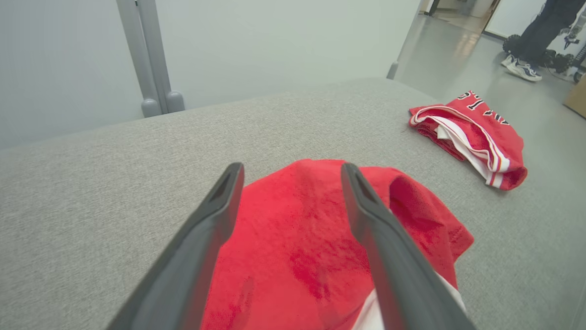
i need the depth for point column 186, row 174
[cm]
25.6 centimeters.
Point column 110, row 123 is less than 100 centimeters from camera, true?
Yes.
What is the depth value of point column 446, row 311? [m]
0.055 meters.
